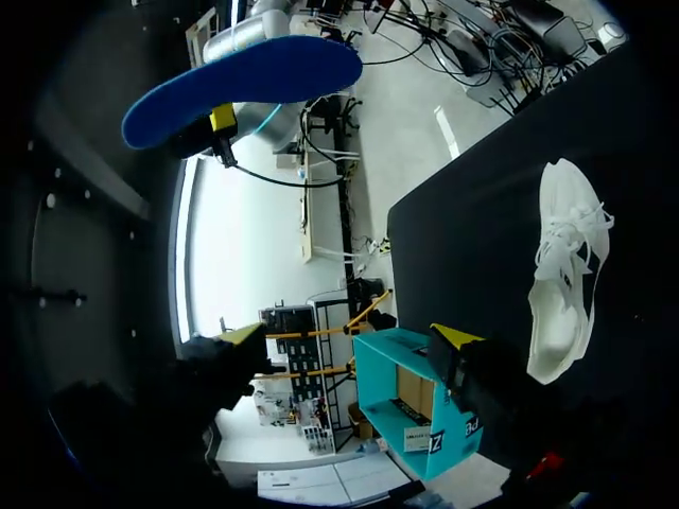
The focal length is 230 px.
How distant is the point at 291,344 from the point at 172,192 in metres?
2.719

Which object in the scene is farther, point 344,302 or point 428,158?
point 344,302

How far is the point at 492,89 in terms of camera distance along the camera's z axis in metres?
0.643

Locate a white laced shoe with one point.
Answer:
(569, 265)

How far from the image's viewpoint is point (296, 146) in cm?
298.2

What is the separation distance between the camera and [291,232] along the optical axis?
311.4cm

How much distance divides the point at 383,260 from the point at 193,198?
2896 mm

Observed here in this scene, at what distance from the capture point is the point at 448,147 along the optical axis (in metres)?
1.344

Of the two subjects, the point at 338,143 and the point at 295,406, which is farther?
the point at 338,143

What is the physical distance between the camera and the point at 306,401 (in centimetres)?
234.7

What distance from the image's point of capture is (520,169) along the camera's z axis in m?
0.272

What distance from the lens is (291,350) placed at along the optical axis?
97.88 inches

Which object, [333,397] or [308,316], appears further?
[333,397]

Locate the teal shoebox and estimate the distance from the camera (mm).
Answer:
[408,408], 571 mm

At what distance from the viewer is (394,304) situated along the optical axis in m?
2.232

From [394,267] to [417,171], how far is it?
52.05 inches

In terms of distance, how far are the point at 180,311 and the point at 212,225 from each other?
4.281ft

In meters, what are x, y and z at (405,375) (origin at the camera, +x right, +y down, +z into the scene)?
(0.198, 0.410, 0.621)

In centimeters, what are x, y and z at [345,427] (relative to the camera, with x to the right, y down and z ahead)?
(1.0, 287.6, 274.6)
